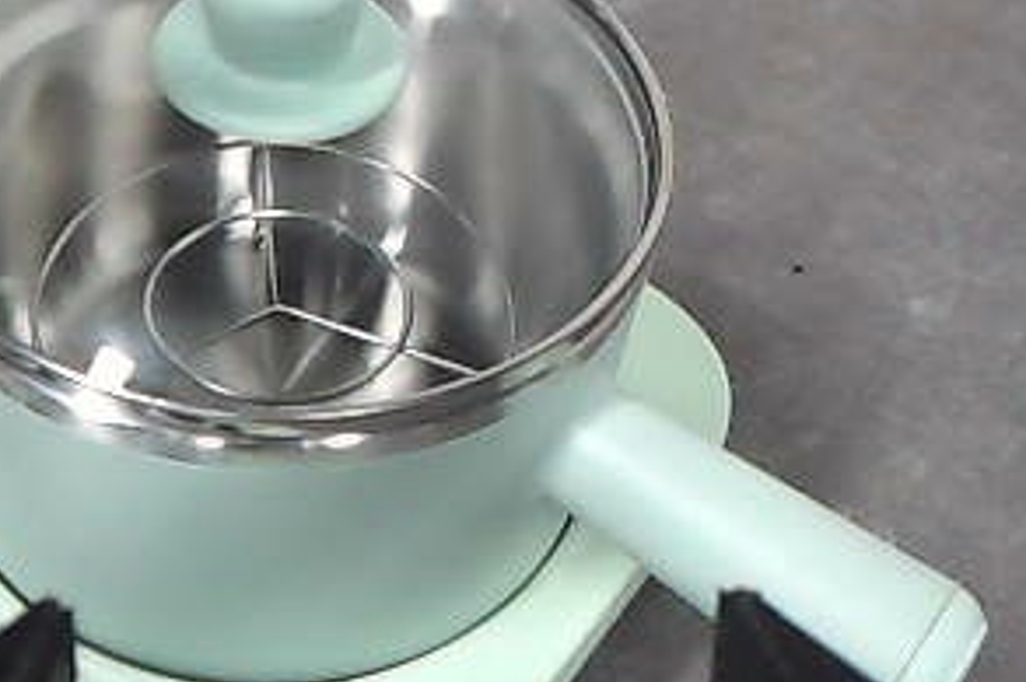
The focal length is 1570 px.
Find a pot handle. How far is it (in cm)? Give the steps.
Pixel: (688, 505)
Edges: (562, 443), (963, 673)
Span in pixels = √((963 − 562)² + (673 − 443)²) = 462 px
Real span ≈ 8.1 cm
Depth = focal length × real span / span in pixels = 1570 × 8.1 / 462 = 27.5 cm
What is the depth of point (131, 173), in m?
0.368
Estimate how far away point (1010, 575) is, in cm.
42.8
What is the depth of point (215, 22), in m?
0.291
